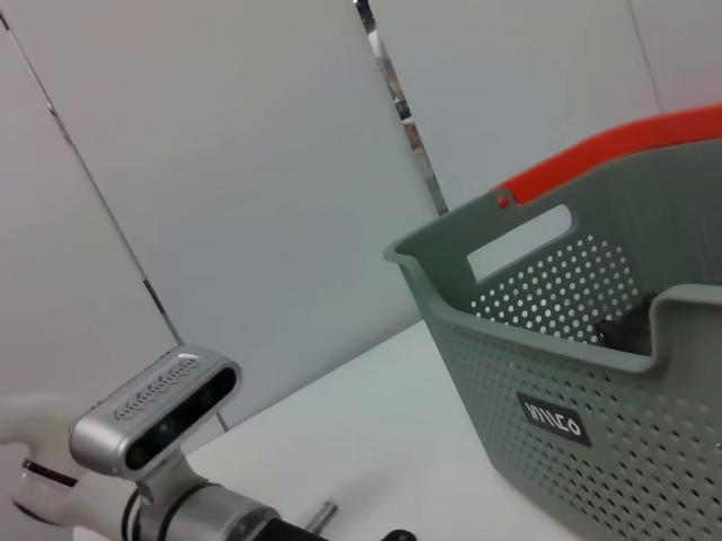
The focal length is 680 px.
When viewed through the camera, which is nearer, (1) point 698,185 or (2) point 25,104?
(1) point 698,185

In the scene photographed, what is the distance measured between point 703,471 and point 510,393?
0.138m

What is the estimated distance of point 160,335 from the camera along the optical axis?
832 mm

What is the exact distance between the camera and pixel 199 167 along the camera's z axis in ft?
2.712

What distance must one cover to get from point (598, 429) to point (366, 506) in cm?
28.3

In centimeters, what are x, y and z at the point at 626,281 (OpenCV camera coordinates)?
(22.5, 0.7, 60.0)

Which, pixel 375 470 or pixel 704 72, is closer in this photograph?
pixel 704 72

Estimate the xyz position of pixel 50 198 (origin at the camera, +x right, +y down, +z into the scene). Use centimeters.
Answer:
(-35.7, -8.3, 77.5)

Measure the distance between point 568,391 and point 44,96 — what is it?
669 mm

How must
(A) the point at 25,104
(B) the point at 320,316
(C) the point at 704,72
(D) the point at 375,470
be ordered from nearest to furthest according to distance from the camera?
(C) the point at 704,72 → (D) the point at 375,470 → (A) the point at 25,104 → (B) the point at 320,316

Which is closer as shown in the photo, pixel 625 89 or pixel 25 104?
pixel 625 89

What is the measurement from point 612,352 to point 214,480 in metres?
0.549

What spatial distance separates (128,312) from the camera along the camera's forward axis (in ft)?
2.677

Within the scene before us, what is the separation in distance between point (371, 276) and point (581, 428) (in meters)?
0.581

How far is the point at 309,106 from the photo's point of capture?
865 mm

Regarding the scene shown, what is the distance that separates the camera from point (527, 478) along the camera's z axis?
45.9 cm

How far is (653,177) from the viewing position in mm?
567

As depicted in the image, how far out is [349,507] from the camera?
0.579 metres

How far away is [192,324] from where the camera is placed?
84.3 centimetres

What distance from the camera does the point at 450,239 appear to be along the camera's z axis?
54.1 centimetres

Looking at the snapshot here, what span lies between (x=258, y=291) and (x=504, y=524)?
480 millimetres

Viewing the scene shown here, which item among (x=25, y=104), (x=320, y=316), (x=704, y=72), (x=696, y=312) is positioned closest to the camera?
(x=696, y=312)

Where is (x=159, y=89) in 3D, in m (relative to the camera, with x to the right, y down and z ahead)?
(-0.243, -0.214, 0.802)
